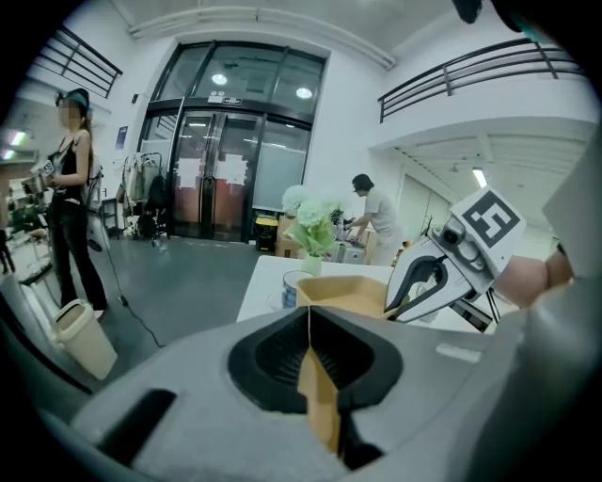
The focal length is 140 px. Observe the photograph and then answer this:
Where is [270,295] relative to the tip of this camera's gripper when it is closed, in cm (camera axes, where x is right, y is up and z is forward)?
(-10.1, -9.9, 24.4)

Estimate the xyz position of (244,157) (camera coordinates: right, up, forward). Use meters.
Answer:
(-1.137, 1.482, 2.296)

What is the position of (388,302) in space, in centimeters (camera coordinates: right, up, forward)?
(9.8, -7.7, 14.6)

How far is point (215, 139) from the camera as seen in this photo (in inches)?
80.45

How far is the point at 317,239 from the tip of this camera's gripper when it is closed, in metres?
0.199

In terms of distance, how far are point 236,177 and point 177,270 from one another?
1840mm

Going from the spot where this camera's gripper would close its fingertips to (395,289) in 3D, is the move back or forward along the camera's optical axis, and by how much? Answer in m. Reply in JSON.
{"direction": "forward", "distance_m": 0.040}

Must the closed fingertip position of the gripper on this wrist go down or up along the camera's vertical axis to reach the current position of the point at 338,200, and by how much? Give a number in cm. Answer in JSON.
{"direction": "up", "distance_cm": 12.4}

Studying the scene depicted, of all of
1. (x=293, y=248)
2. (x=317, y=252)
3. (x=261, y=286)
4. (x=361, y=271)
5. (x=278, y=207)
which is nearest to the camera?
(x=317, y=252)

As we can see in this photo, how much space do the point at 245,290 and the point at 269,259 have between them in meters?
1.123

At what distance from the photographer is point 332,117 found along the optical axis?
225.1cm

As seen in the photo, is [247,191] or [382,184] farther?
[382,184]

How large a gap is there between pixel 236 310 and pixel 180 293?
64.2 centimetres

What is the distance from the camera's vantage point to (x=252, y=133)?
220.6 centimetres

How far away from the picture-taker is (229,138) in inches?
83.64

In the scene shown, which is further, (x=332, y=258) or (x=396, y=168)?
(x=396, y=168)

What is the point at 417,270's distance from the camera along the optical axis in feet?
0.519

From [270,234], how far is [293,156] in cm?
161.2

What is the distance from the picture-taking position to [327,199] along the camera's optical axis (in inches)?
9.19

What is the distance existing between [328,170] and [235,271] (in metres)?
2.328

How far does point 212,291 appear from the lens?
4.191 ft

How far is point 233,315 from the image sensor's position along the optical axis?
1063 millimetres

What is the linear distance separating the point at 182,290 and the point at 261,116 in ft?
9.950

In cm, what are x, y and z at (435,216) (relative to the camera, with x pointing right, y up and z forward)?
(431.3, 69.3, 373.4)

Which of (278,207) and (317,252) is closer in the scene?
(317,252)

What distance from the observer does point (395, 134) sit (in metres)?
1.884

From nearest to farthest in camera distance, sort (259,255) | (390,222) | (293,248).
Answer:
(390,222), (293,248), (259,255)
